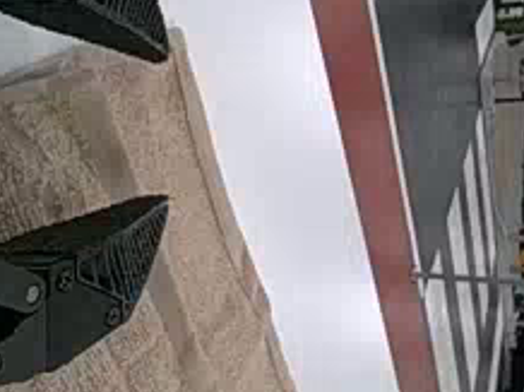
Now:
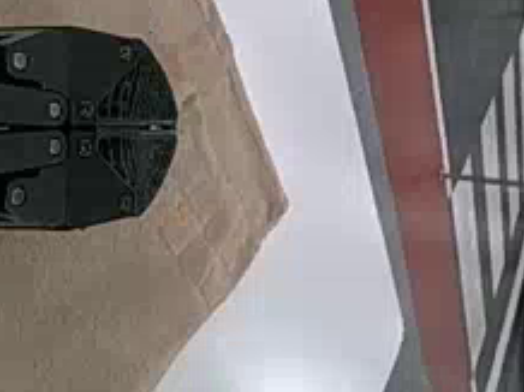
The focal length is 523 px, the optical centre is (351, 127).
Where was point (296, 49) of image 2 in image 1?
[328, 257]
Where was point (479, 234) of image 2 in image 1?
[453, 330]
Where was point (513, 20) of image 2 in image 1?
[468, 108]
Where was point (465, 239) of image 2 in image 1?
[439, 337]
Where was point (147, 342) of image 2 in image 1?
out of view
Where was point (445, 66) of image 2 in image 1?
[410, 160]
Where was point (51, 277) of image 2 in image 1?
out of view
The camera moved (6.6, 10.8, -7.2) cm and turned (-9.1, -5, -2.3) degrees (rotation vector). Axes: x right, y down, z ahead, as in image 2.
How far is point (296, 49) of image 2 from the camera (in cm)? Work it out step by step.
Match in image 1: (328, 257)
Lens distortion: small
Corrected for the turn = (328, 257) rotated by (9.1, 5, 2.3) degrees = (370, 171)
Parallax in y = 171 - 49 = 122 px
Pixels from centre = 171 - 127 = 44 px
Depth = (focal length * move down - pixels from centre * move ahead) / parallax = (523 * 10.8 - 44 * (-7.2)) / 122 = (5648.4 - (-316.8)) / 122 = 5965.2 / 122 = 48.9 cm
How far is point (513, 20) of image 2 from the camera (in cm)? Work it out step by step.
Match in image 1: (468, 108)
Lens distortion: small
Corrected for the turn = (468, 108) rotated by (9.1, 5, 2.3) degrees = (522, 28)
Parallax in x = 522 - 513 = 9 px, too small to triangulate
Estimated depth ≈ 564.8 cm
